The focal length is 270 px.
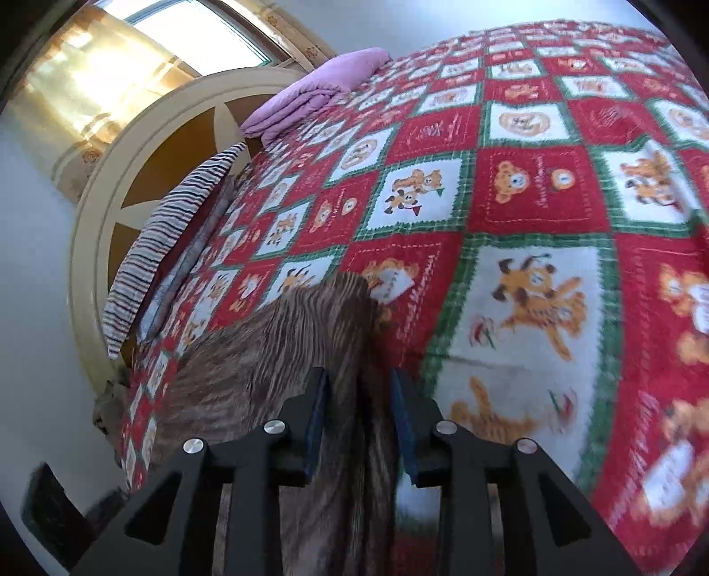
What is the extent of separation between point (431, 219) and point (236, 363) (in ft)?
0.517

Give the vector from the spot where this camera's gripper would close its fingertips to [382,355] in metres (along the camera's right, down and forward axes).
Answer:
(0.012, -0.010, 0.012)

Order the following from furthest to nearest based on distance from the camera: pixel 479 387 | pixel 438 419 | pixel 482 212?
pixel 482 212, pixel 479 387, pixel 438 419

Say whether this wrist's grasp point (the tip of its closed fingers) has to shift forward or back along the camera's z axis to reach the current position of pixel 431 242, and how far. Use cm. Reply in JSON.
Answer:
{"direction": "forward", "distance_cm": 3.6}

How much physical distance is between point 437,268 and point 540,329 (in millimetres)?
70

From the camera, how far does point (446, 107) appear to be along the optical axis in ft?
0.794

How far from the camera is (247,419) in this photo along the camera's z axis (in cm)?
12.4

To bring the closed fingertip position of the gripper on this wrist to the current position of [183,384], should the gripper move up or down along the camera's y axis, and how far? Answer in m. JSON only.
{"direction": "down", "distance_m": 0.031}

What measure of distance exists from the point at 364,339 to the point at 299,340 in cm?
3.2

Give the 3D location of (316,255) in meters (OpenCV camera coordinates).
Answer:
(-0.036, -0.043, 0.235)

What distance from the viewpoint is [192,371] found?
0.189 m

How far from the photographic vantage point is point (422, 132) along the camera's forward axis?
0.237m

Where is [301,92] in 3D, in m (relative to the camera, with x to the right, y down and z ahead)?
(-0.178, -0.670, 0.655)

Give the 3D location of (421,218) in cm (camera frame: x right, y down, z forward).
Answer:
(4.5, -6.0, 18.0)

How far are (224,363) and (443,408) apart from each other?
0.457 feet

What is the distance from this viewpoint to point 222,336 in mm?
188

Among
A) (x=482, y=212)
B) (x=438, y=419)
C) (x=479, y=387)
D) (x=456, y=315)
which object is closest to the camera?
(x=438, y=419)

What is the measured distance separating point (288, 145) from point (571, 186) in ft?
2.434

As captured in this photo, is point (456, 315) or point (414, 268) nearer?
point (456, 315)

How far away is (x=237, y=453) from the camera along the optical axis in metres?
0.063

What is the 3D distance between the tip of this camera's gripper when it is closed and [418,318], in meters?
0.045

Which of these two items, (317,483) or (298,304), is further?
(298,304)

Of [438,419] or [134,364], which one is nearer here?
[438,419]

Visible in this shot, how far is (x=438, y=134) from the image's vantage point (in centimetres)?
22.0

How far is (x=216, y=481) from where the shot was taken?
0.058 metres

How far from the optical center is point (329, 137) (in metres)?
0.449

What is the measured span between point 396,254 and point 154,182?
40.25 inches
